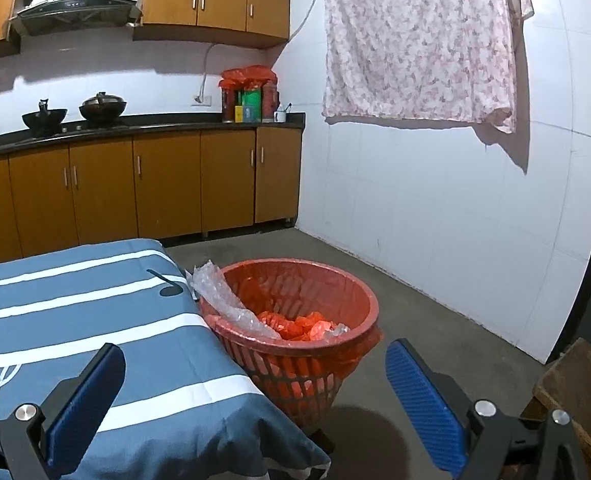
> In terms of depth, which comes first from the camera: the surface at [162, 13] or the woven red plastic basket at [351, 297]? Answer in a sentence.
The woven red plastic basket at [351, 297] is the nearer one.
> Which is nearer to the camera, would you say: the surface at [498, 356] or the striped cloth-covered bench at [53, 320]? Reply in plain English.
The striped cloth-covered bench at [53, 320], by the look of it.
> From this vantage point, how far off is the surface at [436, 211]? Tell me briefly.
Looks like 1.42 m.
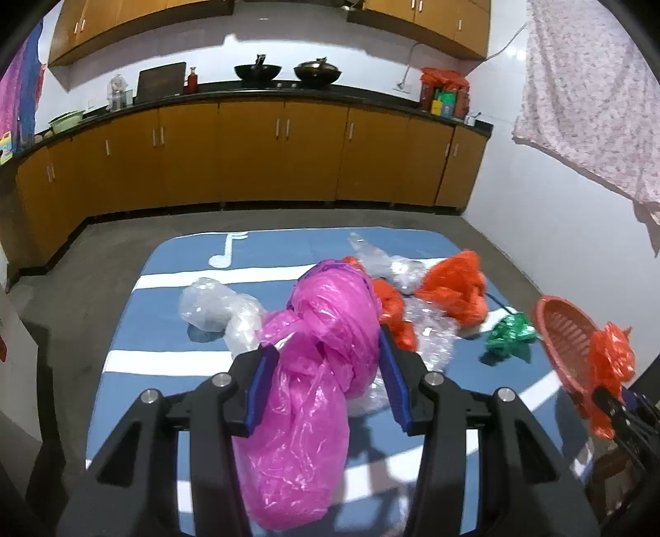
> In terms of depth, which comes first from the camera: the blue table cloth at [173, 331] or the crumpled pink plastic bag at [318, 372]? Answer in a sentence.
The crumpled pink plastic bag is the nearer one.
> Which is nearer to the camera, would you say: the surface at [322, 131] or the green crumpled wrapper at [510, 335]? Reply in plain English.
The green crumpled wrapper at [510, 335], by the look of it.
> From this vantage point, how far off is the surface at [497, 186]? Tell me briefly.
Looks like 1.52 m.
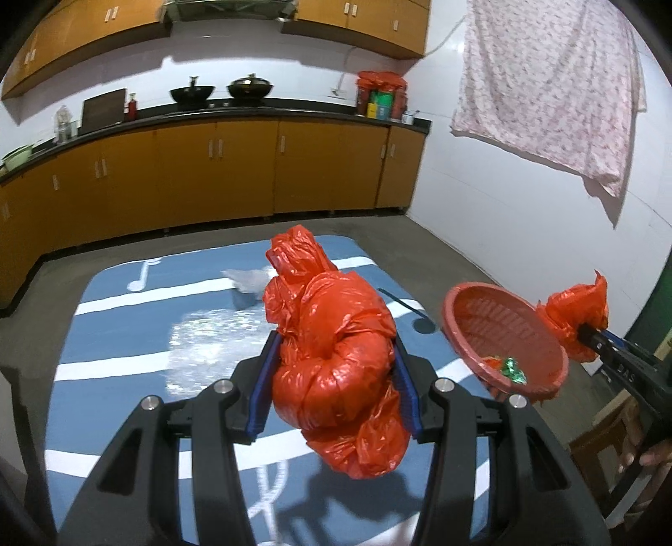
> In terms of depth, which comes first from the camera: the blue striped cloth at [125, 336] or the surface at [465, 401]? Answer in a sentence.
The surface at [465, 401] is the nearer one.
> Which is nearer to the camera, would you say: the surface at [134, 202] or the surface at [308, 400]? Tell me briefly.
The surface at [308, 400], by the look of it.
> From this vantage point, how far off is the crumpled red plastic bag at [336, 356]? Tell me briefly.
Looks like 0.09 m.
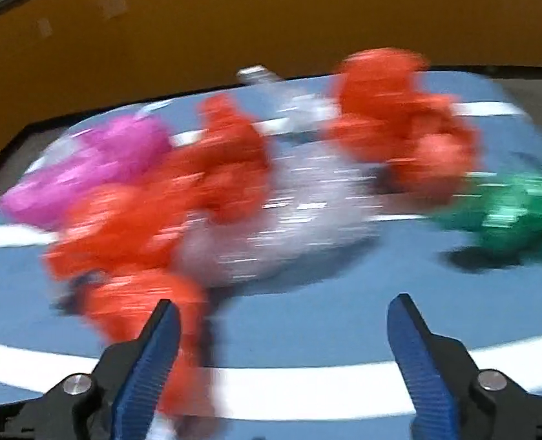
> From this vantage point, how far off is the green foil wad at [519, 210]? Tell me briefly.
Looks like 0.19 m.
